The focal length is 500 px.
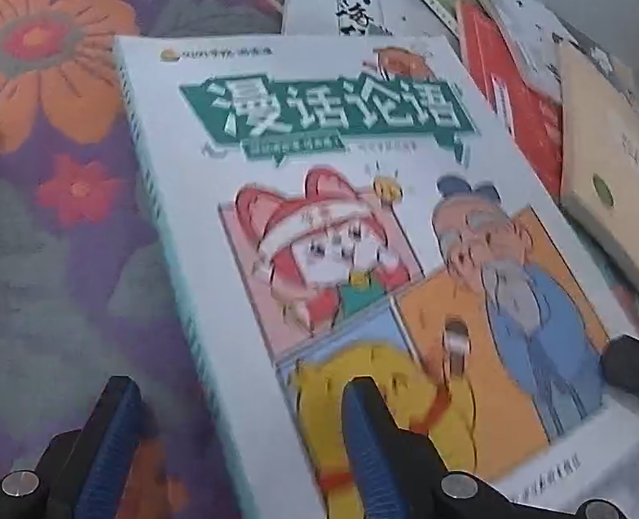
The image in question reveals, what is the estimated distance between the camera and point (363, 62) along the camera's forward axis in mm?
211

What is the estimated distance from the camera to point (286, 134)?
17.4 centimetres

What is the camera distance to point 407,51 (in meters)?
0.228

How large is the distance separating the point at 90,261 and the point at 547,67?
335 millimetres

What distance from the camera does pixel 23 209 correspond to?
5.33 inches

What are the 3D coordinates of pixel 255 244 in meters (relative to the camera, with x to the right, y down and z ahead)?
(-0.019, -0.004, 0.149)

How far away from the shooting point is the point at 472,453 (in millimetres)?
141

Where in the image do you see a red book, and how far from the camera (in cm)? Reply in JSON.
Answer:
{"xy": [514, 92], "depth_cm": 27.9}

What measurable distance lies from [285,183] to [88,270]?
0.226 ft

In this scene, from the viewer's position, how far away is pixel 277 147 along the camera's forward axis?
170mm

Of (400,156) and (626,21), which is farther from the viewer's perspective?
(626,21)

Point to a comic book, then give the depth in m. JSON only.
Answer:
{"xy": [327, 222], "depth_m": 0.162}

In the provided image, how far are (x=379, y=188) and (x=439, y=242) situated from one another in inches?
1.13

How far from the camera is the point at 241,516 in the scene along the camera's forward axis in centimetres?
11.8

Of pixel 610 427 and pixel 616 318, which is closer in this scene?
pixel 610 427

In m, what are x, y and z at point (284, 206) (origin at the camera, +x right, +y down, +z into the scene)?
(-0.011, -0.017, 0.159)

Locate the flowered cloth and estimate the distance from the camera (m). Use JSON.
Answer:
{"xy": [33, 43], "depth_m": 0.170}

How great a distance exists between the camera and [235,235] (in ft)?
0.484

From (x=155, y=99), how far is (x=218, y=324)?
0.276 feet

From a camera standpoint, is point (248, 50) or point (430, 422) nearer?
point (430, 422)

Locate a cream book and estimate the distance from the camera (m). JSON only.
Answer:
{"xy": [628, 206], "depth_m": 0.268}
